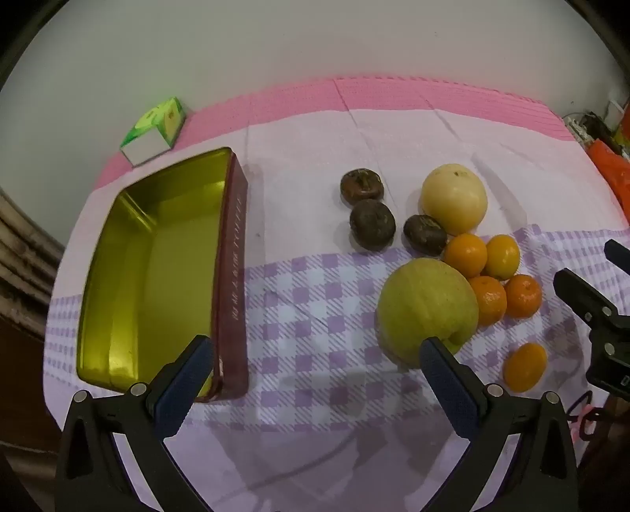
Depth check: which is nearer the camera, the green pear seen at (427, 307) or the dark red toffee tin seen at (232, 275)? The green pear.
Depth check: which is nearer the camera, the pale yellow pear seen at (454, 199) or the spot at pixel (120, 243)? The pale yellow pear seen at (454, 199).
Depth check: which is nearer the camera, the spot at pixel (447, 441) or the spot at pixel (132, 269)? The spot at pixel (447, 441).
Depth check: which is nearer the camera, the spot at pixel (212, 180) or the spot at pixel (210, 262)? The spot at pixel (210, 262).
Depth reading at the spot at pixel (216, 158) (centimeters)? 22.1 cm.
